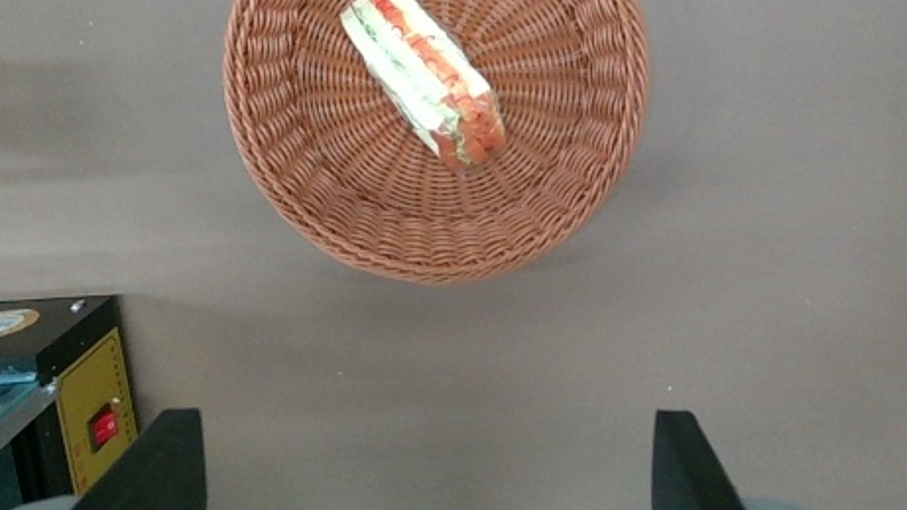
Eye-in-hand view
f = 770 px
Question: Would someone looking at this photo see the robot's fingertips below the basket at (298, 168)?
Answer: Yes.

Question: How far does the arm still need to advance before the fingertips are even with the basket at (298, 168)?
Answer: Approx. 40.3 centimetres.

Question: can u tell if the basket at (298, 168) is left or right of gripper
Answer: Left, that's it.

